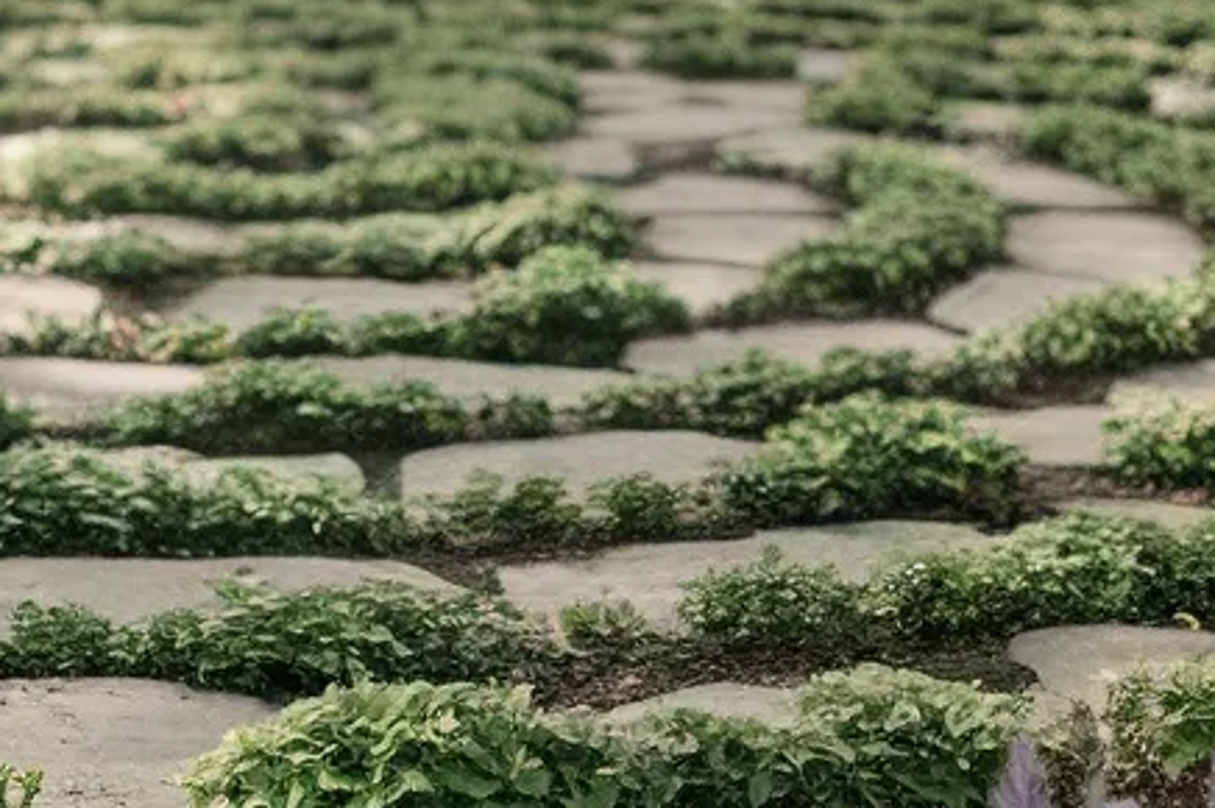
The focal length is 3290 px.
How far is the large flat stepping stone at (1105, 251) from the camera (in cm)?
605.5
